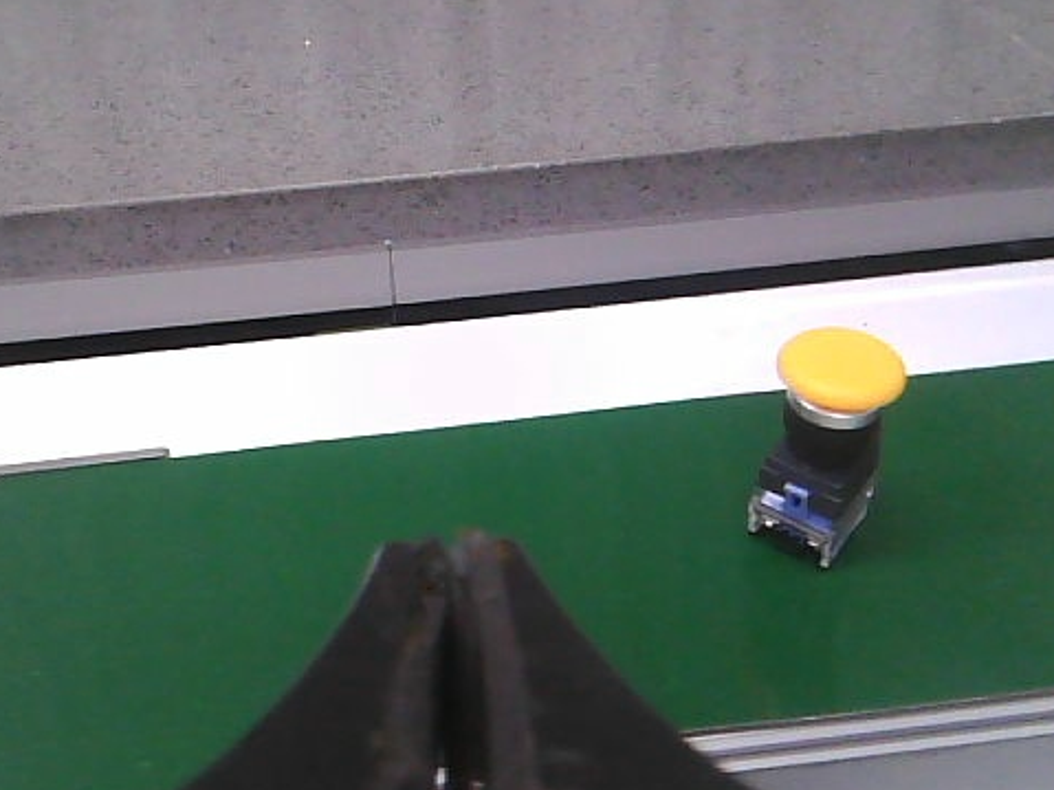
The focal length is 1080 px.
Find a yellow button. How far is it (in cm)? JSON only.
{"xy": [843, 370], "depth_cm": 33.1}
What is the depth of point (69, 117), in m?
0.62
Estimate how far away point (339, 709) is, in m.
0.08
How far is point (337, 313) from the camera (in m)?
0.61
